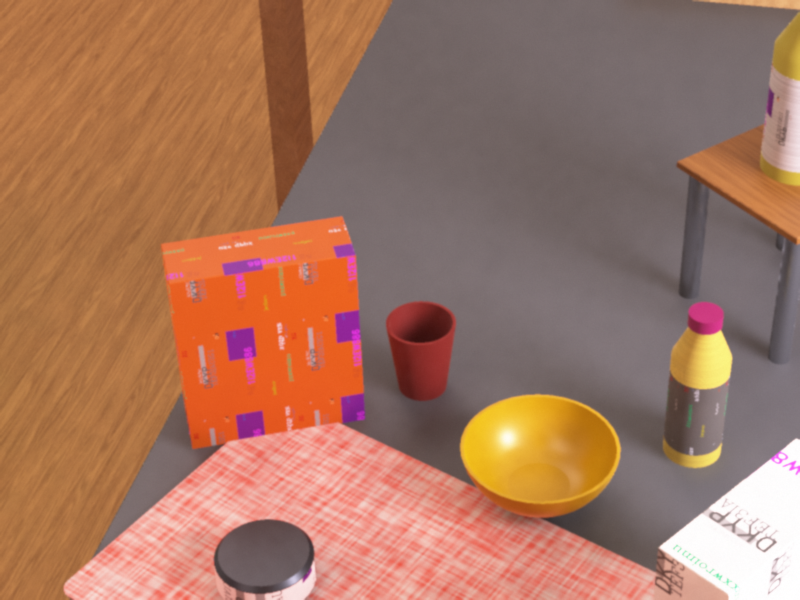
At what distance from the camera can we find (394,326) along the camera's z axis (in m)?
1.567

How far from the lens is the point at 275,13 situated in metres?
2.653

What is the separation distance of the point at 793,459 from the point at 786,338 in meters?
0.403

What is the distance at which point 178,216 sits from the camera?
304.5 centimetres

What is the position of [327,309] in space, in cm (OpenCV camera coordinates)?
(-6.5, 0.9, 146.8)

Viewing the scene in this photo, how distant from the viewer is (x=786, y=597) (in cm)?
117.2

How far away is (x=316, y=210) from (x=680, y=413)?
55.0 cm

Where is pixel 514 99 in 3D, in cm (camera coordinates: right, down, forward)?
(14.1, -24.7, 201.7)

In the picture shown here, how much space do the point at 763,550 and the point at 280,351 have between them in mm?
522

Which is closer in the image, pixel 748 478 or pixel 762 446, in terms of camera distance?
pixel 748 478

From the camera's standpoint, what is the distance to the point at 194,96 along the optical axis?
339.0cm

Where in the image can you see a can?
(265, 562)

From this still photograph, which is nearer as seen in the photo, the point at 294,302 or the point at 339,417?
the point at 294,302

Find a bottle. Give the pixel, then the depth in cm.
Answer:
[697,389], 143.6 cm

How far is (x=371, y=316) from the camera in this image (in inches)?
66.29

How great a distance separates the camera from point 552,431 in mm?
1503

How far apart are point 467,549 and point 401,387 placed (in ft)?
0.710

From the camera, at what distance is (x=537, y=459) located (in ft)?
4.912

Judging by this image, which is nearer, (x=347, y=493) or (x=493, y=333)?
(x=347, y=493)
